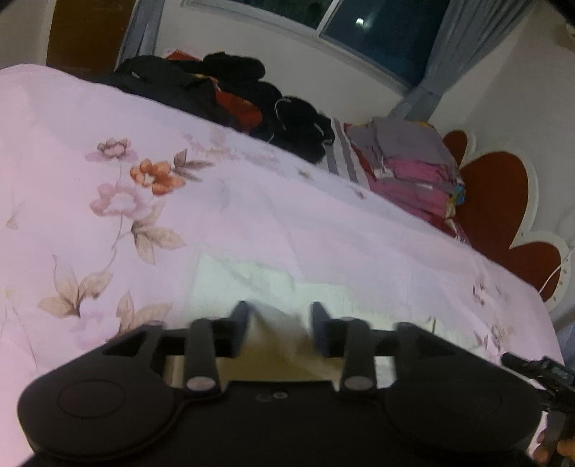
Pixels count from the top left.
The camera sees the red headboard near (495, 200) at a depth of 108 cm.
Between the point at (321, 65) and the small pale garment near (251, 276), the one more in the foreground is the small pale garment near (251, 276).
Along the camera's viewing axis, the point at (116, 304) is 16 cm out.
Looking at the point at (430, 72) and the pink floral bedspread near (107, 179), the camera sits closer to the pink floral bedspread near (107, 179).
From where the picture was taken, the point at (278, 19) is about 122 cm away.
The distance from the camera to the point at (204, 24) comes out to 121 cm.
